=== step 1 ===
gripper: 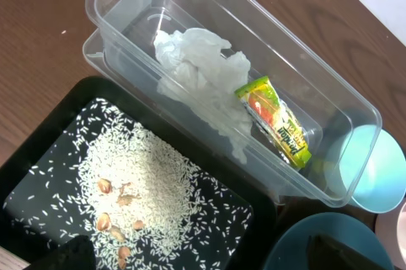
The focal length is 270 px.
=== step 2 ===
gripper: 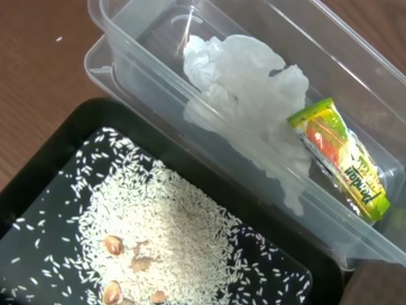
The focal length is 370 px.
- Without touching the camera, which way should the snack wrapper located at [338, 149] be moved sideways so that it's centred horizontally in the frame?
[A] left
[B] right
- [A] left
